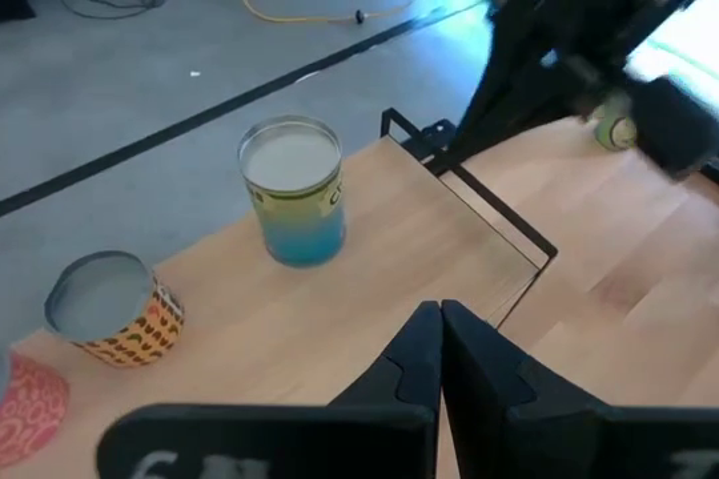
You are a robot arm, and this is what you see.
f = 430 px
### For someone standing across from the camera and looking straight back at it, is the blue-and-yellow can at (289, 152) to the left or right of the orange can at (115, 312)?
left

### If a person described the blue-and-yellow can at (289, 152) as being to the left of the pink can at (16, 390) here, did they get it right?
no

